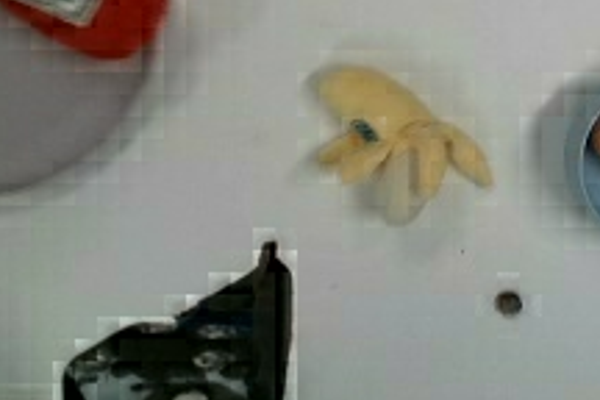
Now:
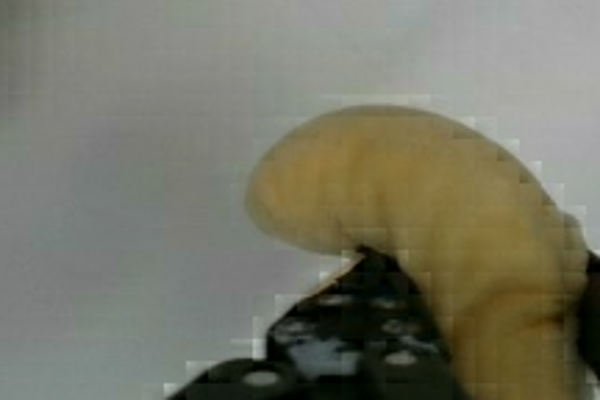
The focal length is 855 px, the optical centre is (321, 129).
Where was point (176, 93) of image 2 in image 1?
[222, 138]
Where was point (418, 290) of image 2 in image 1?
on the gripper
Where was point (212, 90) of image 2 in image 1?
[240, 136]
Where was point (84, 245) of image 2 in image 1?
[182, 215]
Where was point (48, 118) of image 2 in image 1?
[160, 153]
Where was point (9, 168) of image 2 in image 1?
[142, 179]
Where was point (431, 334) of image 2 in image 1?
on the gripper
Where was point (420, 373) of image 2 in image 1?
on the gripper
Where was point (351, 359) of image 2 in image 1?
on the gripper
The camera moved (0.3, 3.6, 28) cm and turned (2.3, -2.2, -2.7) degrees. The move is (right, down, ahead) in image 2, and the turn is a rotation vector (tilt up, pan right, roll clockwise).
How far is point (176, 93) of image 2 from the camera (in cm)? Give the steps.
Same point in image 1: (222, 138)
Lens distortion: small
Without the rotation = (222, 138) rotated by (-2.3, 2.2, 2.7) degrees = (254, 168)
Shift in x = 254 - 176 = 78 px
Pixels from centre = 254 - 321 = -67 px
Depth = (focal length × move right - pixels from centre × move ahead) / shift = (855 × 0.3 - (-67) × 28) / 78 = (256.5 - (-1876)) / 78 = 2132.5 / 78 = 27.3 cm
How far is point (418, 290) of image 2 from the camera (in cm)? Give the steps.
Same point in image 1: it moves with the camera, so can't triangulate
Estimated depth ≈ 15.0 cm
